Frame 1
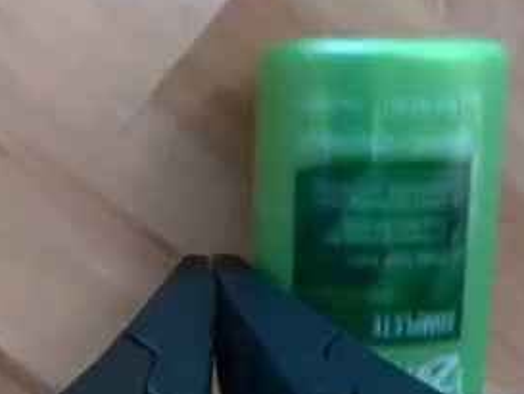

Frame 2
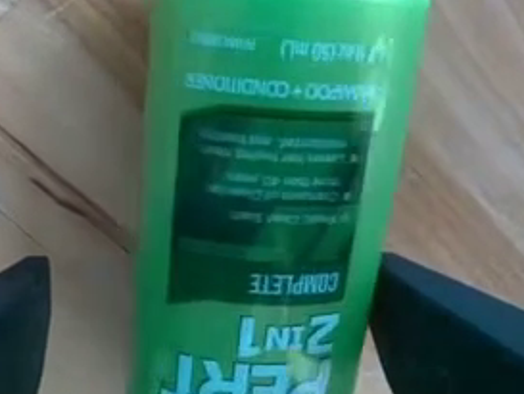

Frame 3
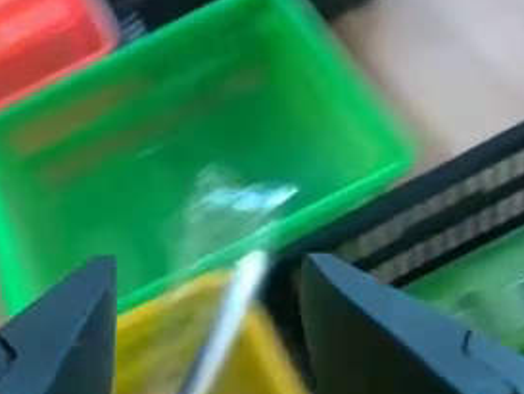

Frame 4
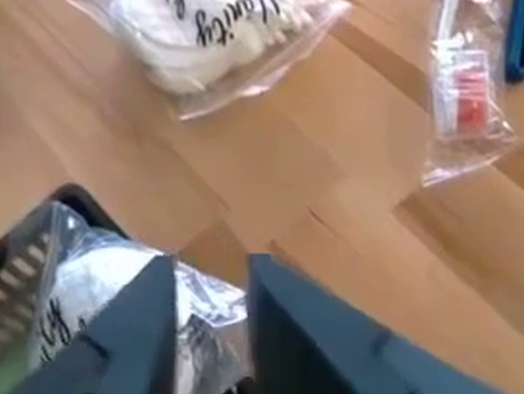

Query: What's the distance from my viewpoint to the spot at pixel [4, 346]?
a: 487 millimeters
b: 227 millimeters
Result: b
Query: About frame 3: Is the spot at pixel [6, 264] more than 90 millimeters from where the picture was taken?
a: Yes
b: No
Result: a
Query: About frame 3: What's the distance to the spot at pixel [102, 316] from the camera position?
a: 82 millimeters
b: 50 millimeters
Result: a
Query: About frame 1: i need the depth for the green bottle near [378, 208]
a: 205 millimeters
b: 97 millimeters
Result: b
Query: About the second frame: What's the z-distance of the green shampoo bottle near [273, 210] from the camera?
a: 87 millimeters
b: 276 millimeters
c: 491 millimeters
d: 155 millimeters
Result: a
